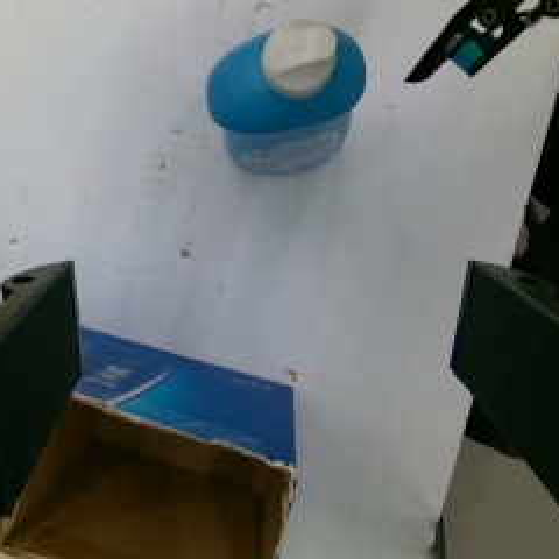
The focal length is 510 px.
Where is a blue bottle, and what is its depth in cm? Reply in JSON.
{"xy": [287, 82], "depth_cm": 23.1}
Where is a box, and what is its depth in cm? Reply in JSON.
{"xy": [164, 478], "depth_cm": 41.1}
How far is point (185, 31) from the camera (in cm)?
42.2
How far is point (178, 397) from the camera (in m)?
0.320
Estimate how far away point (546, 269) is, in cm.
44.4
